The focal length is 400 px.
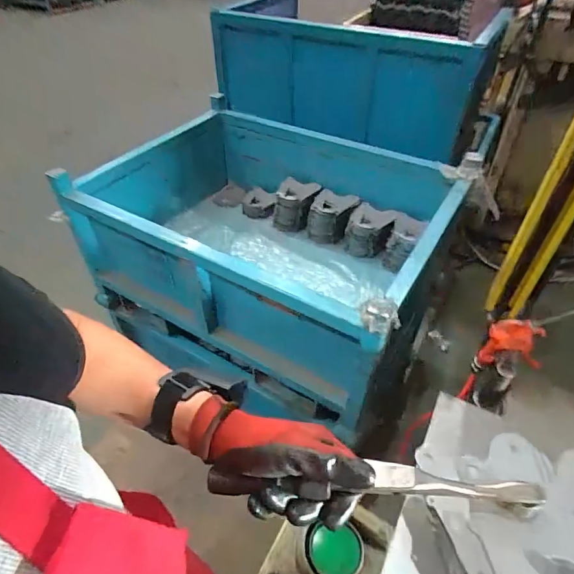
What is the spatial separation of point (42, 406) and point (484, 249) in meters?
2.000

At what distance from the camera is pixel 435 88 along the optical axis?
4.319 feet

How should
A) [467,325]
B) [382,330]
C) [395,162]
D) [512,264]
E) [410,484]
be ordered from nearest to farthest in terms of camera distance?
[410,484]
[512,264]
[382,330]
[395,162]
[467,325]

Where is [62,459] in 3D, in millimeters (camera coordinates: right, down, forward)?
(-112, 86, 198)

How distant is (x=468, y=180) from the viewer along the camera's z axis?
1.095 m

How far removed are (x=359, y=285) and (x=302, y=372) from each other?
316 millimetres

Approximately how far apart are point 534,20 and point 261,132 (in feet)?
3.950

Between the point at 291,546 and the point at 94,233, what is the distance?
0.897 m

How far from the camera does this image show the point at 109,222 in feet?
3.220

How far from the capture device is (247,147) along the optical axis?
1.435 meters

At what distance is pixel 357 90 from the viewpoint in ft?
4.959

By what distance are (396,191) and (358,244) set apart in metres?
0.215

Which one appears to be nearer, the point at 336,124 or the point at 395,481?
the point at 395,481

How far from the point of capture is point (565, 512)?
32.1cm

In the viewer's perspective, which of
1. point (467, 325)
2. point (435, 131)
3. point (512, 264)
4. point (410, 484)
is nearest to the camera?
point (410, 484)

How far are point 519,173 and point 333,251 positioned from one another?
4.125 ft

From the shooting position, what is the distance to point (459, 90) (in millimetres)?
1323

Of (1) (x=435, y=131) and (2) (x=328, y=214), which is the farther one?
(1) (x=435, y=131)

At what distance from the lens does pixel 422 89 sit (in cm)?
133.4

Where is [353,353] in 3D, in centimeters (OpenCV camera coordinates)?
(16.3, 16.5, 99.0)

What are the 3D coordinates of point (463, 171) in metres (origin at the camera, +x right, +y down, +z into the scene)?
(0.479, -0.313, 1.101)

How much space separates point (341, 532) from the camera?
0.551m

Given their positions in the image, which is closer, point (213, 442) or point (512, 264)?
point (213, 442)
